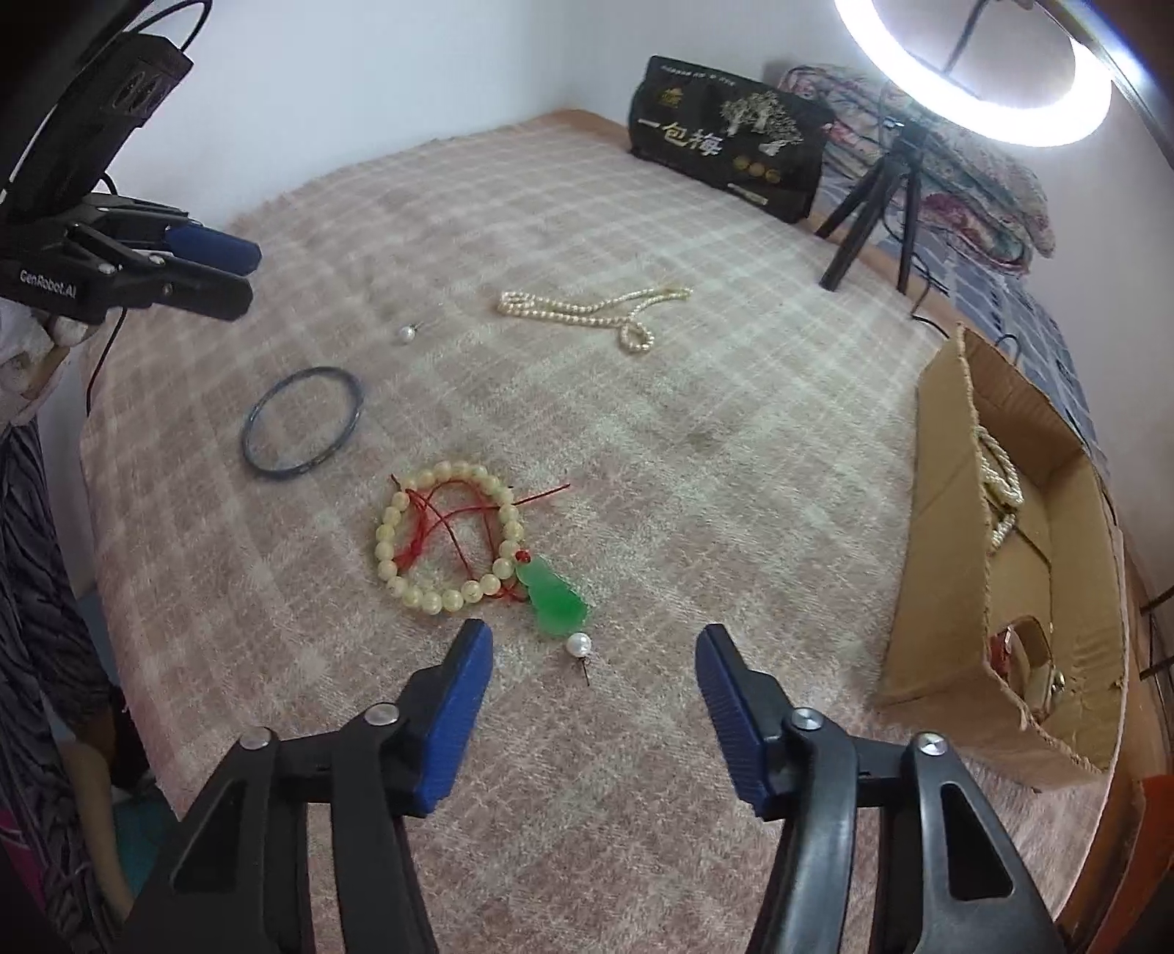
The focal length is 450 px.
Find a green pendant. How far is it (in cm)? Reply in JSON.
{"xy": [557, 599], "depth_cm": 15.9}
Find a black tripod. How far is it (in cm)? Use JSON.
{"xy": [872, 213], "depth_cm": 27.4}
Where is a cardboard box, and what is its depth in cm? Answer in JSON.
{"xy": [946, 557], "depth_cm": 14.3}
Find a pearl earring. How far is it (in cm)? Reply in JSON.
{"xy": [579, 646], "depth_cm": 14.9}
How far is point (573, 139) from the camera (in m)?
0.44
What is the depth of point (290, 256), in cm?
25.9
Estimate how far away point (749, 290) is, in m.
0.28
